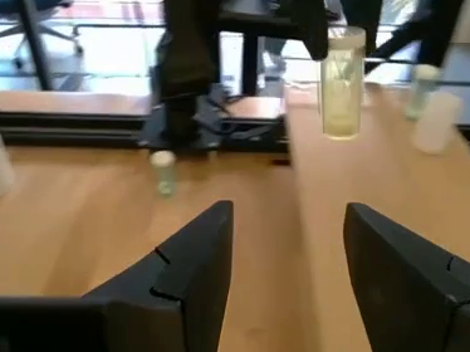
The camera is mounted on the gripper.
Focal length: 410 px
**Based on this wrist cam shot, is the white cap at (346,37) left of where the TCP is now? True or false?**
false

